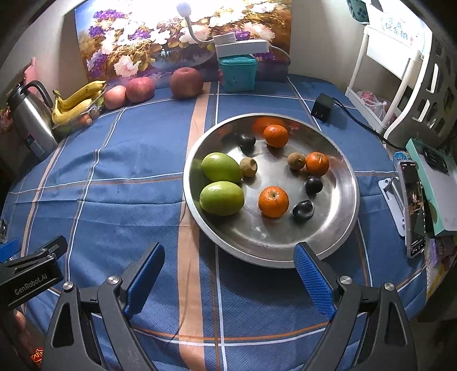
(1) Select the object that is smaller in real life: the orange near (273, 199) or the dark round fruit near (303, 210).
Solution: the dark round fruit
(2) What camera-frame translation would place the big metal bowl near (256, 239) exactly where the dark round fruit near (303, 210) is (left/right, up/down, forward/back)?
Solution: right 5.6 cm, up 3.3 cm and back 0.5 cm
